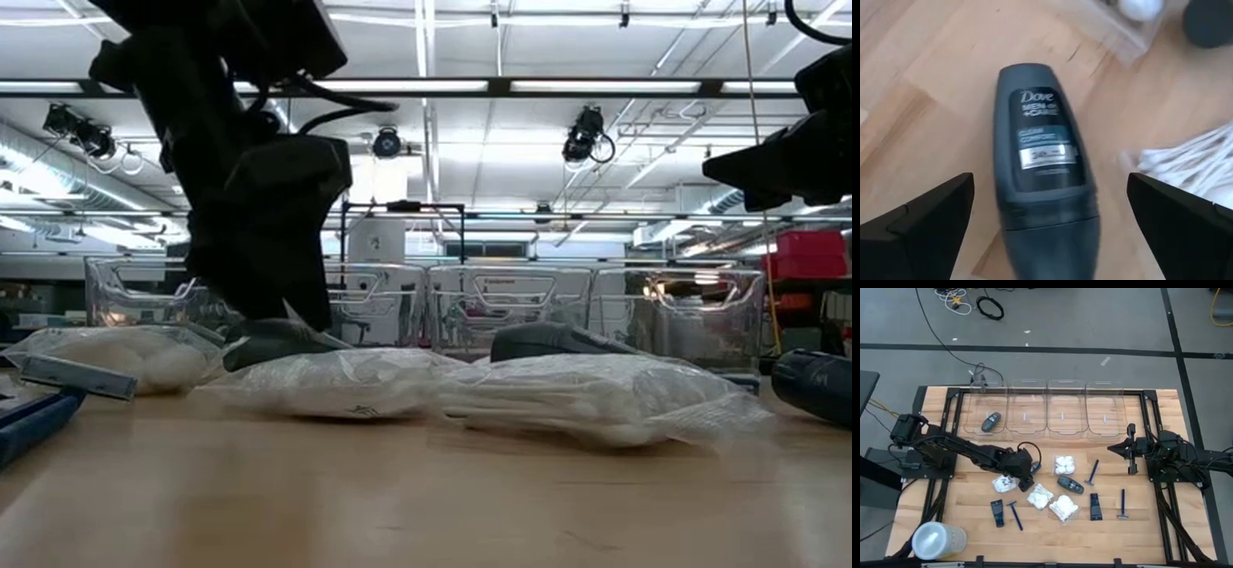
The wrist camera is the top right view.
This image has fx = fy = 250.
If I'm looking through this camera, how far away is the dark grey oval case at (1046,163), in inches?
About 4.2in.
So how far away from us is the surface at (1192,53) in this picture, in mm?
About 171mm.
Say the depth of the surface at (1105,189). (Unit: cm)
About 14.8cm.
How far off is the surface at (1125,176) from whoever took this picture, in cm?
About 14.9cm.
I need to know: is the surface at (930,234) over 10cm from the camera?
Nope.
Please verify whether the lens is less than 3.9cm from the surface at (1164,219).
Nope.
